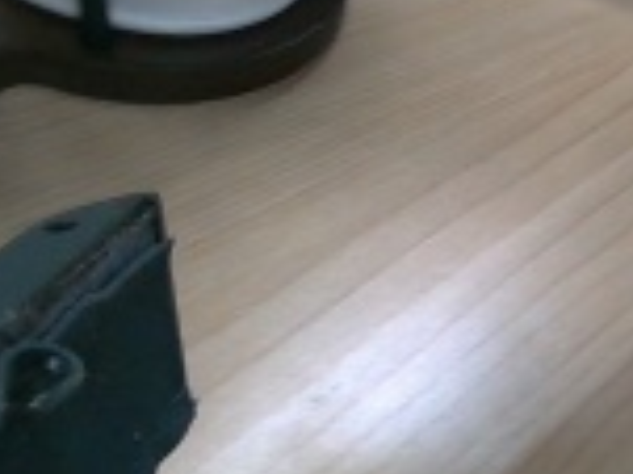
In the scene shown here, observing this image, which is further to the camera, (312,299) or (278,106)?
(278,106)

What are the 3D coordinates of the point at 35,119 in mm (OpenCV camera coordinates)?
(-62, -27, 225)

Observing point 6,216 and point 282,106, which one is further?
point 282,106

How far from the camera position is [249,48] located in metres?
0.235

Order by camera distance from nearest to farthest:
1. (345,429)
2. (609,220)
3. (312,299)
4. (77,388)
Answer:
(77,388), (345,429), (312,299), (609,220)

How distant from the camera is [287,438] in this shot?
0.585 ft

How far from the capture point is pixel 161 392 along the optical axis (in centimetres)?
9.8

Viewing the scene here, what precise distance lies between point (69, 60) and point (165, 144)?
2.8 cm

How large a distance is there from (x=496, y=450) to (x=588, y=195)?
0.272 ft

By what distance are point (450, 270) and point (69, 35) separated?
104 mm

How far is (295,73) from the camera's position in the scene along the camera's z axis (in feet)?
0.809

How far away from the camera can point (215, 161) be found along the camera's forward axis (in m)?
0.223

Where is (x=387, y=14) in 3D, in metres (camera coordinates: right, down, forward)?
(0.021, -0.065, 0.271)

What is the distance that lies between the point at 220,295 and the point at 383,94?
0.080 meters

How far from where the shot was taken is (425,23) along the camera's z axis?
271 millimetres

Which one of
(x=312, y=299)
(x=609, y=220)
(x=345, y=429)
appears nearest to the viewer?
(x=345, y=429)

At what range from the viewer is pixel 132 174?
0.218m

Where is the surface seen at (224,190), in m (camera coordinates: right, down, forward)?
(-0.020, -0.011, 0.218)

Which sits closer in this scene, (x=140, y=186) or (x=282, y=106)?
(x=140, y=186)

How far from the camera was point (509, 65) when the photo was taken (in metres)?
0.263

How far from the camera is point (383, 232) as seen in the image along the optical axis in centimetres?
21.5

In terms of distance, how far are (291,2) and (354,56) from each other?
0.076 feet
